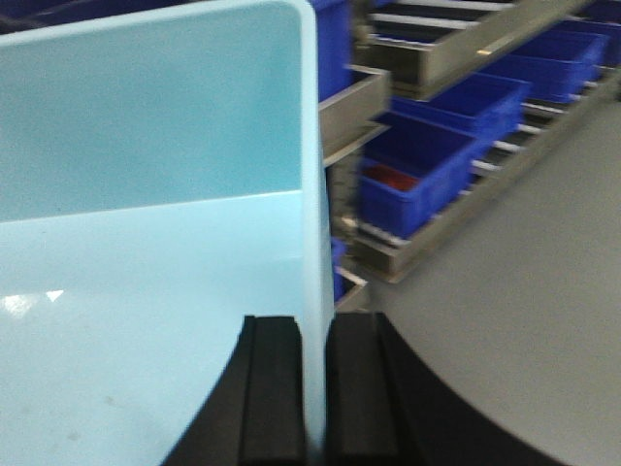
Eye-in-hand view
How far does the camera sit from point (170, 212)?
around 0.237 m
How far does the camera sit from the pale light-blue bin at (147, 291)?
around 0.207 m
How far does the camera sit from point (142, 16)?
around 0.206 m
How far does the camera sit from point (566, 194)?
around 1.474 m
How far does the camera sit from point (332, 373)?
around 0.099 m
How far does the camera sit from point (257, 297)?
around 0.203 m
